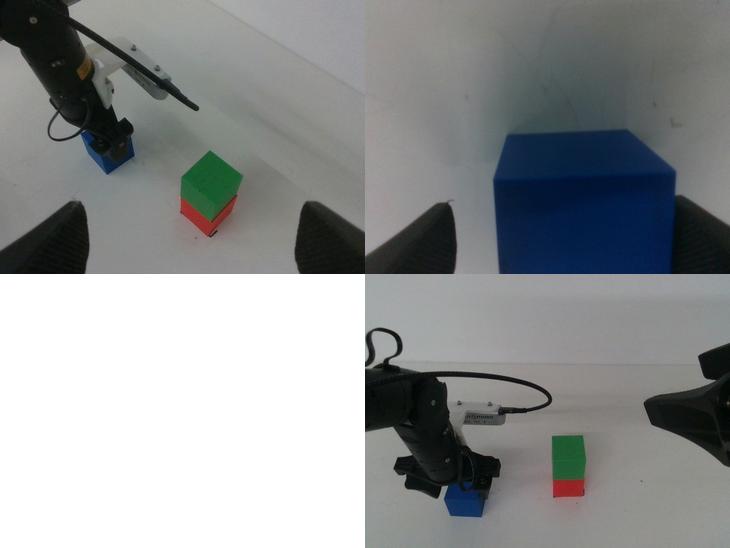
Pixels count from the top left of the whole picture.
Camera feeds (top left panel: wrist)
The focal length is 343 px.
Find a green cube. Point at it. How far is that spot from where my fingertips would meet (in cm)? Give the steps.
Where the fingertips would meet: pixel (193, 227), depth ≈ 11.9 cm
Green cube: pixel (212, 181), depth ≈ 37.7 cm
Ahead = object depth - fingertip depth = 37.7 - 11.9 = 25.8 cm
Right of the fingertips ≈ 3.4 cm
Down from the fingertips ≈ 1.8 cm
Total distance = √(ahead² + right² + down²) = √(25.8² + 3.4² + 1.8²) = 26.1 cm
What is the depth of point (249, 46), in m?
0.650
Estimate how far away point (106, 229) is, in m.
0.454
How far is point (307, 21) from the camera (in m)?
0.583
